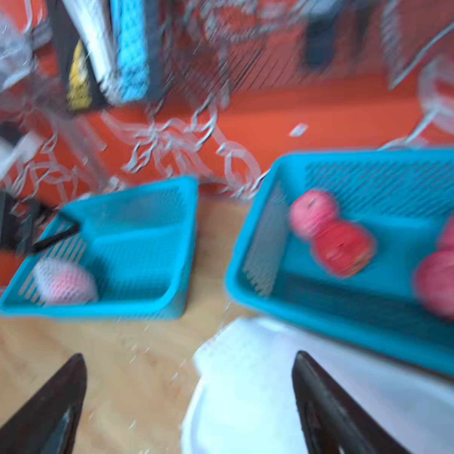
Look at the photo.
how much do we shift the wrist sideways to center the fingers on the basket @ 399,191
29.8cm to the right.
From the fingertips, how far forward (along the gripper axis) is the basket @ 399,191?
Around 28.6cm.
